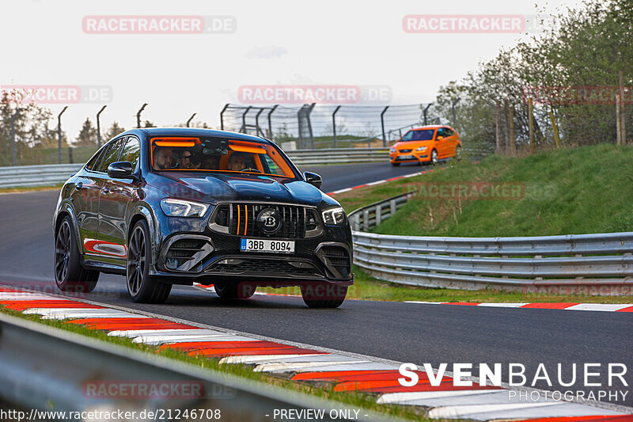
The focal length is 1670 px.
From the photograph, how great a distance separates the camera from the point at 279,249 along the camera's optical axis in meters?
15.2

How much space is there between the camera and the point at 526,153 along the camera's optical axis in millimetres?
46344

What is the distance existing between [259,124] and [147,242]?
57455 mm

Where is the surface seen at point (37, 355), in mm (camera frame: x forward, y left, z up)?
(6434, 1077, -556)

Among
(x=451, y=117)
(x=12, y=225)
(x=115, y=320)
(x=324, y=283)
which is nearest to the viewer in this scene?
(x=115, y=320)

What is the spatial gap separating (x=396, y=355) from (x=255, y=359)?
4.56 feet

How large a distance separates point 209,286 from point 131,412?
24.6m

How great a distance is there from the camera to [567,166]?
40250mm

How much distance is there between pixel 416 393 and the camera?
7.47m

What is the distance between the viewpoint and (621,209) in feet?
104

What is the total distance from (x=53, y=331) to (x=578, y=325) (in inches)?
349

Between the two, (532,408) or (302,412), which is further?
(532,408)

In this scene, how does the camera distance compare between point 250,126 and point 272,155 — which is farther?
point 250,126

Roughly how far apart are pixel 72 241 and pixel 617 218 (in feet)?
48.5

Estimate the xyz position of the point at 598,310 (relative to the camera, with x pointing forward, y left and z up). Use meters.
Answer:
(17.53, -2.97, -1.05)

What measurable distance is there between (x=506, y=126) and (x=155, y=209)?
1482 inches

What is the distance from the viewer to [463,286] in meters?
31.6

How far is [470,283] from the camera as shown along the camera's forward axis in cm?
3123

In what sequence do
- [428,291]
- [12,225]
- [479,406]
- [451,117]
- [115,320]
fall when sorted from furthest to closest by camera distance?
[451,117] > [12,225] > [428,291] > [115,320] > [479,406]

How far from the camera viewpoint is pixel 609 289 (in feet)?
82.6

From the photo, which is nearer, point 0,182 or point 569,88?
point 569,88

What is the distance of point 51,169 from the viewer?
6144cm

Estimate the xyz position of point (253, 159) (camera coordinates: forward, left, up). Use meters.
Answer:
(17.92, 0.68, 0.55)
